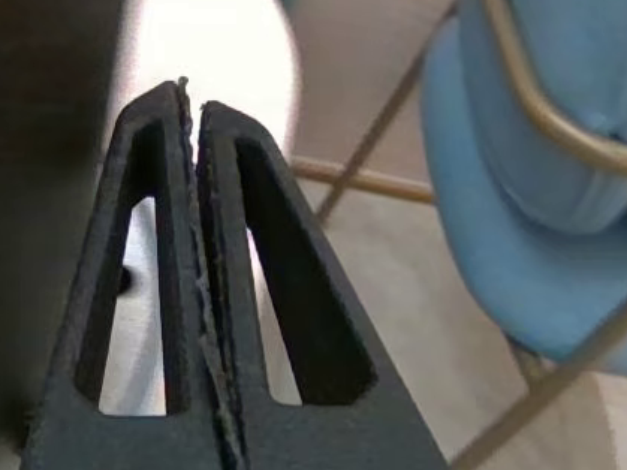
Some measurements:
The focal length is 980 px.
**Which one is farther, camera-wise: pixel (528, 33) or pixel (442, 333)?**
Pixel (442, 333)

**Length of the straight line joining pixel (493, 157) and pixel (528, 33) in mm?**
128 mm

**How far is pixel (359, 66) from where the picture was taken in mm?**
1264 mm

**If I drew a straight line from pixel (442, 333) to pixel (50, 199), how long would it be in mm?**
1142 mm

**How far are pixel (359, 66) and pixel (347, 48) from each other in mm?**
31 mm

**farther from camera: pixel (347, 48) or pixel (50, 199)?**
Pixel (347, 48)

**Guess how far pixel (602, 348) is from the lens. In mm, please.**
744 mm

